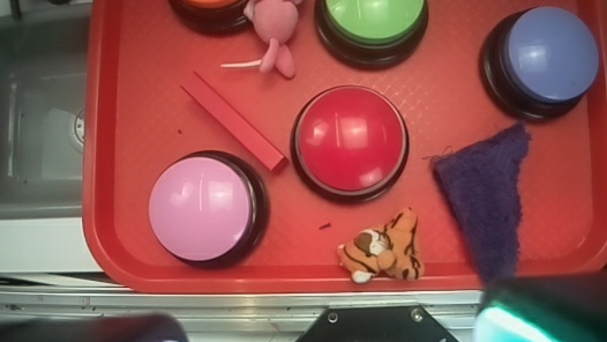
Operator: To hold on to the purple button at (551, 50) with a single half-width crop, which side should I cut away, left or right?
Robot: left
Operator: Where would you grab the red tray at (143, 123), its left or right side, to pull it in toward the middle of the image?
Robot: right
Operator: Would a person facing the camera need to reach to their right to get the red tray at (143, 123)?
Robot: yes
